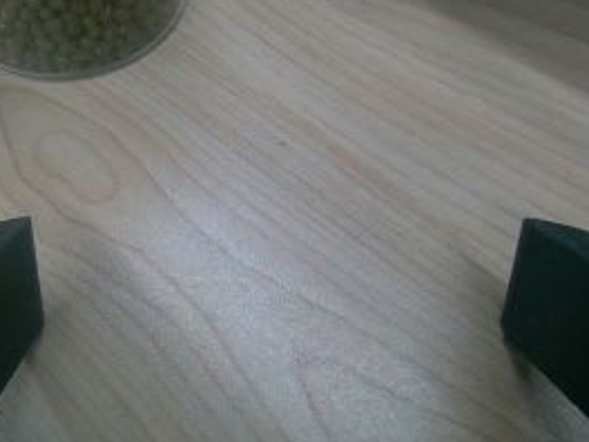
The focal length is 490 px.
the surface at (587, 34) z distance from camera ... 0.132 m
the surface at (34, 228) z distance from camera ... 0.094 m
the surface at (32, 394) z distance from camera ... 0.082 m
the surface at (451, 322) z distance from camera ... 0.096 m
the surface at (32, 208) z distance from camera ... 0.097 m
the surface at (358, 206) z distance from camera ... 0.104 m
